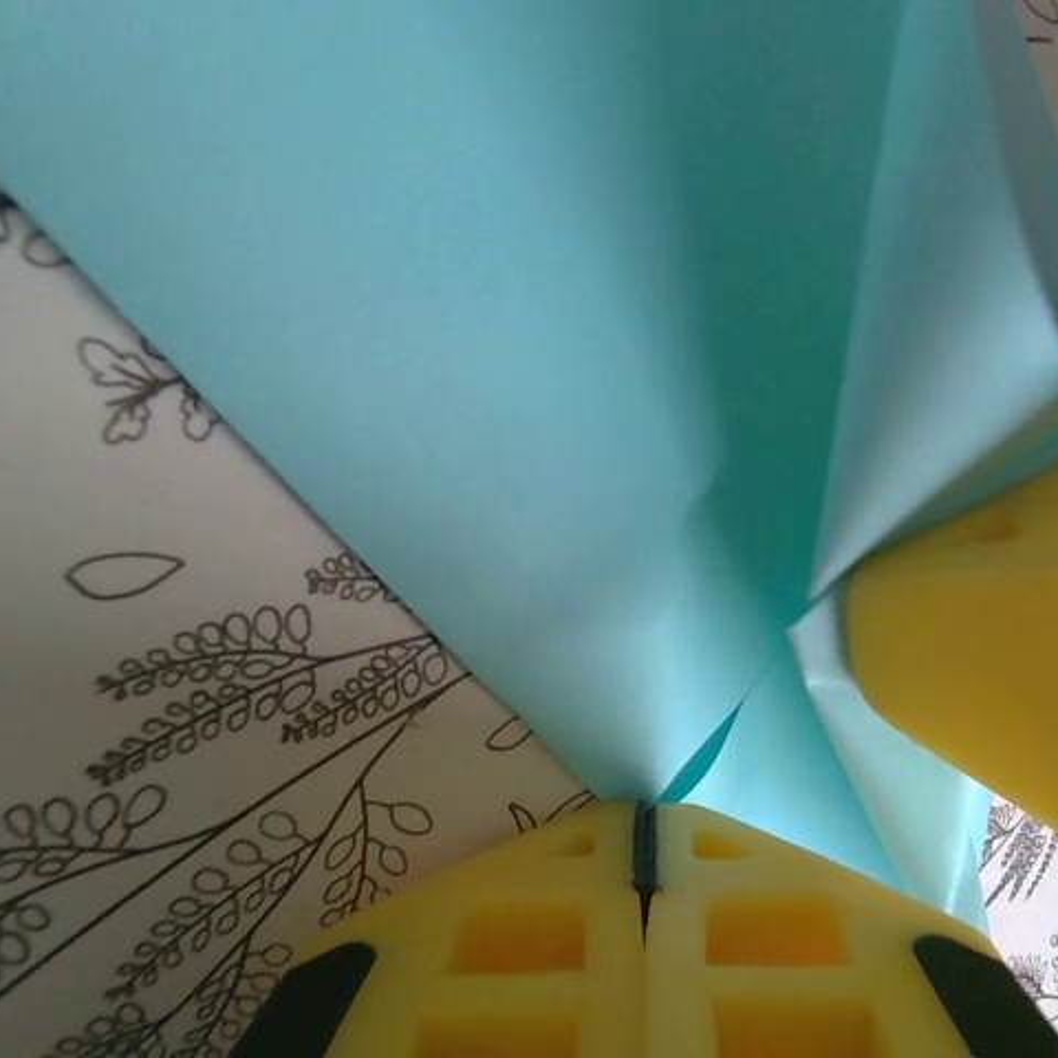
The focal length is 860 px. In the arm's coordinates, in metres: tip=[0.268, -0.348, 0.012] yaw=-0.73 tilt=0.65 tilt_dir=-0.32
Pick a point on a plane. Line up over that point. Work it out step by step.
Plane: pixel (576, 331)
Spot straight below the gripper: (637, 841)
Error right in the picture ≈ -0.008 m
Error up in the picture ≈ 0.055 m
Picture right, in the arm's axes = (cos(yaw), sin(yaw)) = (cos(-0.73), sin(-0.73)) = (0.745, -0.667)
Picture up, in the arm's axes = (-sin(yaw), cos(yaw)) = (0.667, 0.745)
Move = error right × picture right + error up × picture up = -0.008 × (0.745, -0.667) + 0.055 × (0.667, 0.745) = (0.031, 0.046) m
Goal = tip + move = (0.268, -0.348) + (0.031, 0.046) = (0.299, -0.302) m
Length of the move = √(0.031² + 0.046²) = 0.055 m
Lined up before the move (within 0.02 m)? 0.055 ≥ 0.02, so no
